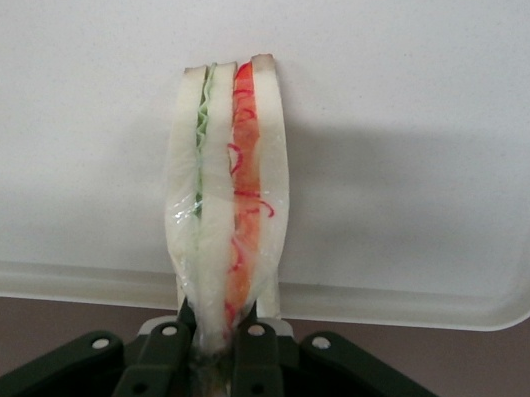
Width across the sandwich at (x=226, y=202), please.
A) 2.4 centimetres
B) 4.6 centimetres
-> B
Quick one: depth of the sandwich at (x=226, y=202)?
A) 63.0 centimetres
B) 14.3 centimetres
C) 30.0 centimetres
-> B
